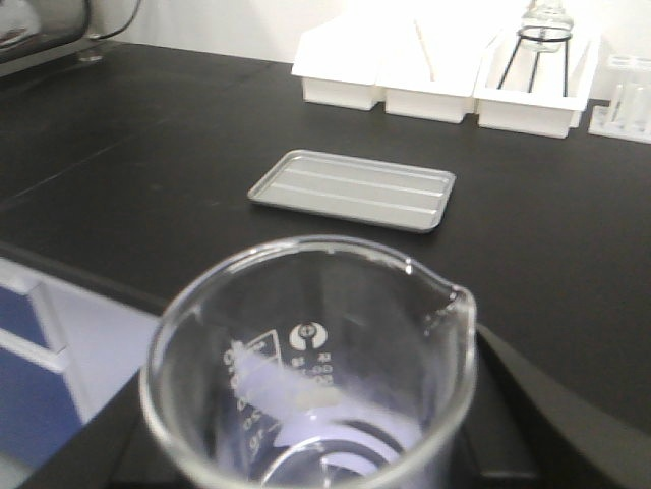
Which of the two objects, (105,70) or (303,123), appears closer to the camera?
(303,123)

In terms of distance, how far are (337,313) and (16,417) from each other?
39.96 inches

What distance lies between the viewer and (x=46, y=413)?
2.748 ft

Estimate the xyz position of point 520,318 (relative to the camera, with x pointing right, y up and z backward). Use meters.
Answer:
(0.172, -0.079, -0.448)

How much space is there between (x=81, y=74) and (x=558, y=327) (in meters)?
1.064

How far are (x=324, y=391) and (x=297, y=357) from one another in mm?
11

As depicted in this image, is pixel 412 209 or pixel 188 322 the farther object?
pixel 412 209

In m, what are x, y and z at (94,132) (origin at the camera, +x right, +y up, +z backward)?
(-0.376, 0.156, -0.825)

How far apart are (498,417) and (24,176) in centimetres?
76.3

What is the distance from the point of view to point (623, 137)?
0.756 meters

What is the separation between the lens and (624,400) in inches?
14.78

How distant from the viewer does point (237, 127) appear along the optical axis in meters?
0.828

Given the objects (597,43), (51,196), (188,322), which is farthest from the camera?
(597,43)

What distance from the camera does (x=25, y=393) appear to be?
2.725ft

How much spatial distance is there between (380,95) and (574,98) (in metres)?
0.306

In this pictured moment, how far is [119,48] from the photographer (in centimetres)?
127.8

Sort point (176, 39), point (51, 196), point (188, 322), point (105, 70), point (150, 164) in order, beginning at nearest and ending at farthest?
point (188, 322) → point (51, 196) → point (150, 164) → point (105, 70) → point (176, 39)

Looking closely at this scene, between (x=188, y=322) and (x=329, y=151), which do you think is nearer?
(x=188, y=322)

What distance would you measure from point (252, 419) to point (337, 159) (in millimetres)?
607

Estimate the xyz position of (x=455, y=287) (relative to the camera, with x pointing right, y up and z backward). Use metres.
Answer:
(0.029, -0.013, -0.112)

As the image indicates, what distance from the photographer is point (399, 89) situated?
0.821m

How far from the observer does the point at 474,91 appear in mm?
769

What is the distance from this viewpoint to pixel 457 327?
4.07 inches
